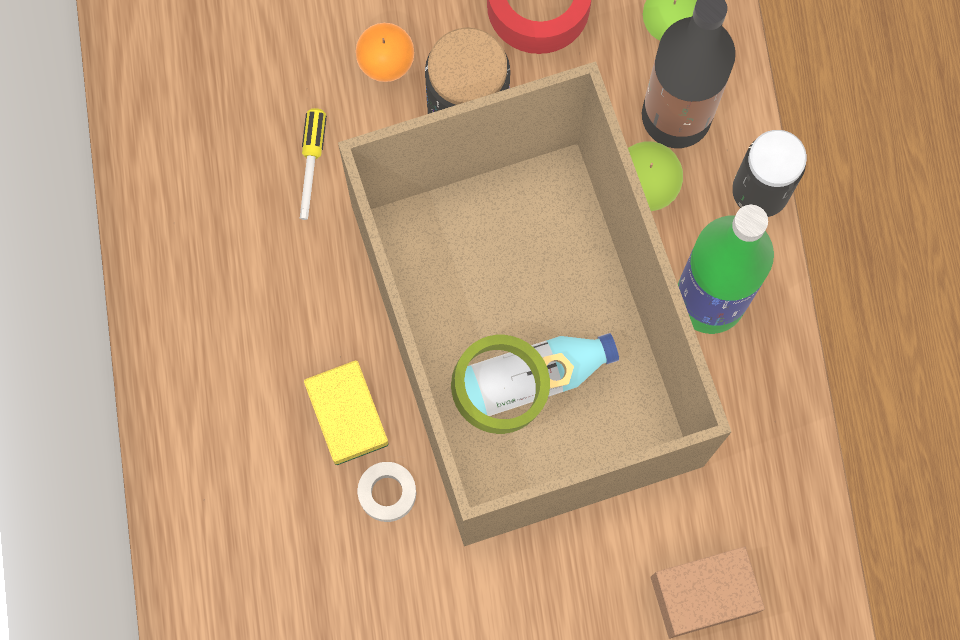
Q: Along the viewing direction, how far away is the jar at (770, 171)? Roughly is fine. Tell me briefly.
A: In this image, the depth of the jar at (770, 171) is roughly 1.9 meters.
